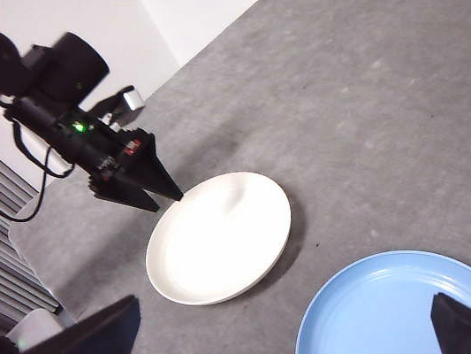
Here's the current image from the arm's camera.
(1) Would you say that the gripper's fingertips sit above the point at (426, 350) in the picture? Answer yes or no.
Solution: Yes
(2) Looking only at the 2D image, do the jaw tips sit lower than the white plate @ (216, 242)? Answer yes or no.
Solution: Yes
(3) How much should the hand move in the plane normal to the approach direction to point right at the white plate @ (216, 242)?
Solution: 9.0 centimeters left and 15.6 centimeters down
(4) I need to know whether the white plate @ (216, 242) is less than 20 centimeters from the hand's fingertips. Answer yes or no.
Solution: No
